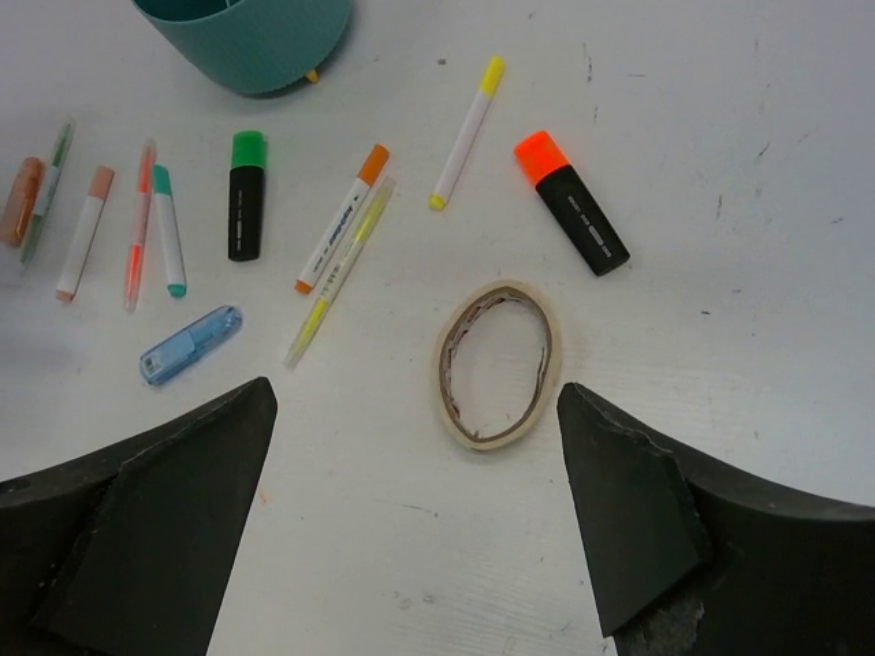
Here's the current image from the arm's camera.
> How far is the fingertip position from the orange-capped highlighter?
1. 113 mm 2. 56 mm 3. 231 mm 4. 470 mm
3. 231 mm
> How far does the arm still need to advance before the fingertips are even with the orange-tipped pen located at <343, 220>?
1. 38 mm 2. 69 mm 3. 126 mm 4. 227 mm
4. 227 mm
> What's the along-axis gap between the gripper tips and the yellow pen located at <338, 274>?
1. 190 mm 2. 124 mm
1. 190 mm
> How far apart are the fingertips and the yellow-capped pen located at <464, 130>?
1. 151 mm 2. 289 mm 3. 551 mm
2. 289 mm
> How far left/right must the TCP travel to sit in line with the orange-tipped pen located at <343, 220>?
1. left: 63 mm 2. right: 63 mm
1. left: 63 mm
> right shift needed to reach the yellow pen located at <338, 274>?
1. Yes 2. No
2. No
